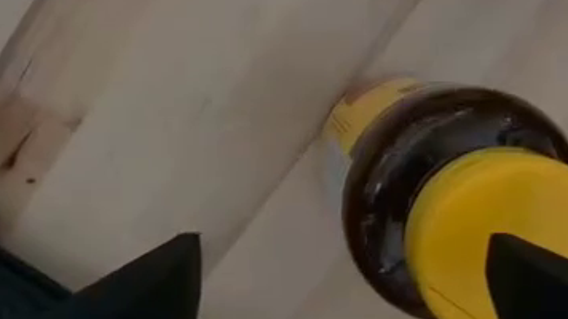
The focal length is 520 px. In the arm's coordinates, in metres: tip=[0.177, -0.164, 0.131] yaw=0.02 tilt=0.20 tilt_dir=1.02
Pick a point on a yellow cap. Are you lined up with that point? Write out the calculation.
Yellow cap: pixel (469, 222)
Spot straight below the gripper: (295, 154)
Error right in the image ≈ 0.029 m
Error up in the image ≈ 0.004 m
Image right, in the arm's axes = (cos(yaw), sin(yaw)) = (cos(0.02), sin(0.02)) = (1.000, 0.020)
Image up, in the arm's axes = (-sin(yaw), cos(yaw)) = (-0.020, 1.000)
Move = error right · image right + error up · image up = 0.029 · (1.000, 0.020) + 0.004 · (-0.020, 1.000) = (0.029, 0.005) m
Goal = tip + move = (0.177, -0.164) + (0.029, 0.005) = (0.206, -0.159) m
Distance to move = √(0.029² + 0.005²) = 0.029 m
Lined up (within 0.02 m)? 0.029 ≥ 0.02, so no
